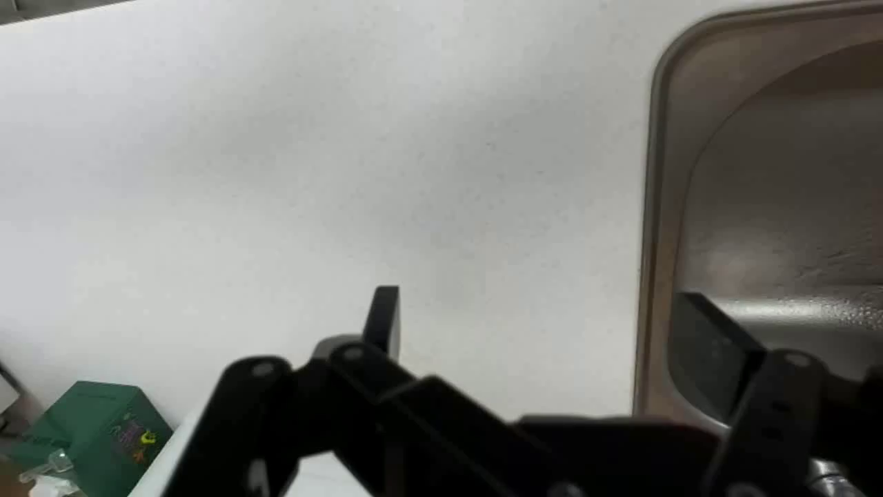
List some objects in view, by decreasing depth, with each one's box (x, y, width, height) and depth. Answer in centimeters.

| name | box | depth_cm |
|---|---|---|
| dark green box | [10, 381, 162, 116] | 65.9 |
| metal sink | [635, 1, 248, 424] | 33.4 |

